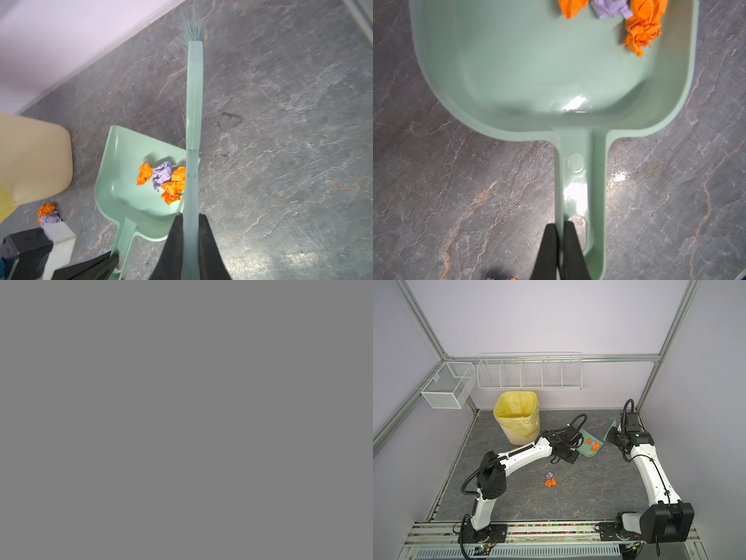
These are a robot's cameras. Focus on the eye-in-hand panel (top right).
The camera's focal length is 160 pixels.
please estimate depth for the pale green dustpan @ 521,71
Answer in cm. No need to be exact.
10 cm

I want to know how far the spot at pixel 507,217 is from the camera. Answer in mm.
188 mm

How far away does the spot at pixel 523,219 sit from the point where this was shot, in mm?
190 mm

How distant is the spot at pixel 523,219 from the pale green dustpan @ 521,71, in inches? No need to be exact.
6 in

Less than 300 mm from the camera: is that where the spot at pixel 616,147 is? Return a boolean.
true

